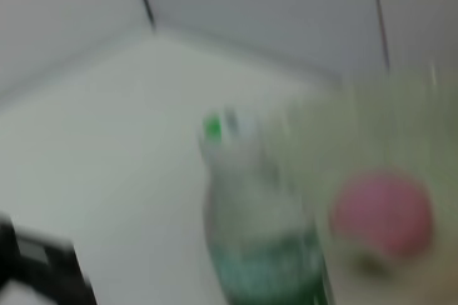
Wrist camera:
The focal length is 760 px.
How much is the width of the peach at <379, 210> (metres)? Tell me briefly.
Looks like 0.063 m.
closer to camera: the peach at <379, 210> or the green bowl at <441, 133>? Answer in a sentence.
That would be the peach.
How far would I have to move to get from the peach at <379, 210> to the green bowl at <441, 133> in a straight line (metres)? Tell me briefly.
Best guess: 0.129 m.
